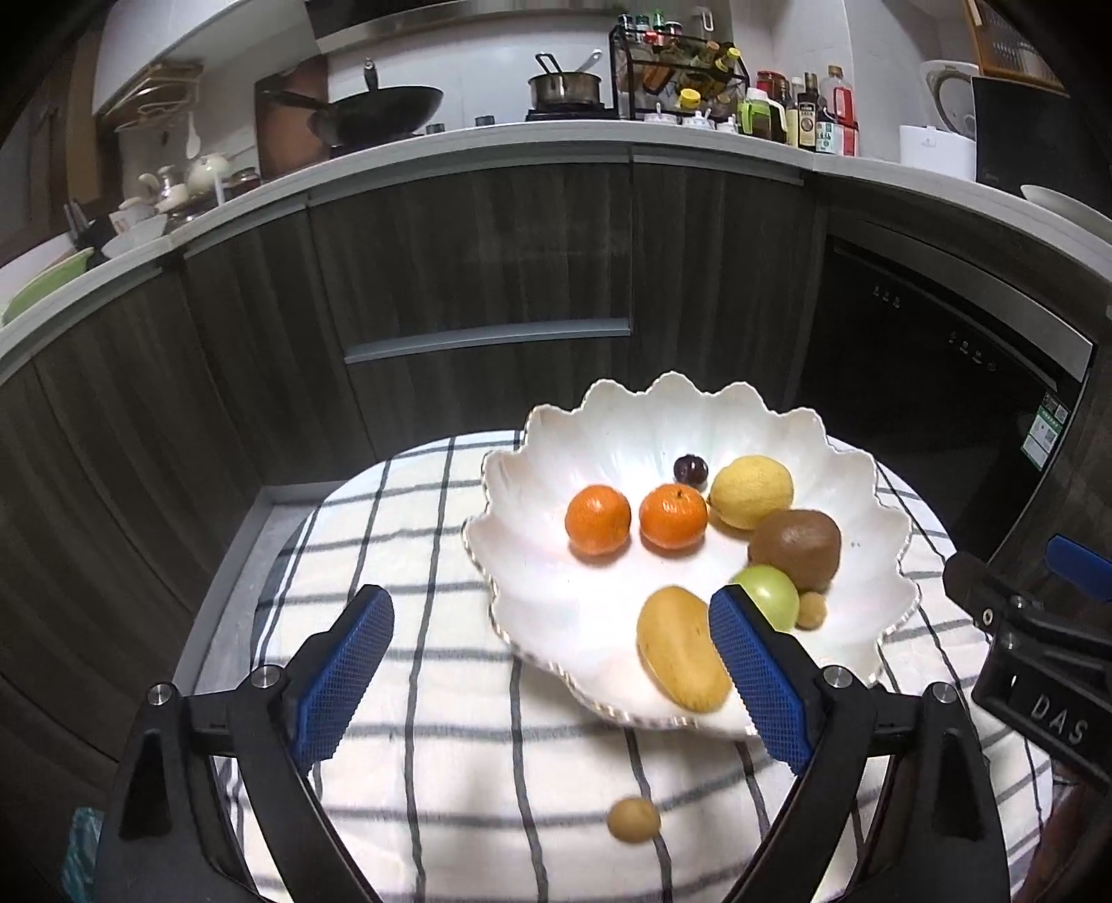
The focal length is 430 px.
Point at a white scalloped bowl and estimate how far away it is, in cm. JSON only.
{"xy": [561, 612], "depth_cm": 25.0}
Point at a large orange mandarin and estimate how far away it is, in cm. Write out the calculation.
Position in the image: (596, 522)
Edges: (598, 485), (598, 555)
Apparent size = 555 - 485 = 70 px
Physical size ~ 4.6 cm
Depth = focal length * physical size / apparent size = 430 * 4.6 / 70 = 28.3 cm
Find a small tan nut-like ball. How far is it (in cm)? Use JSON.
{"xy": [634, 819], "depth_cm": 14.6}
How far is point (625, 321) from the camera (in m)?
0.79
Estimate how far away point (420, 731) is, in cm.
20.3
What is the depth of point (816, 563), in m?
0.22
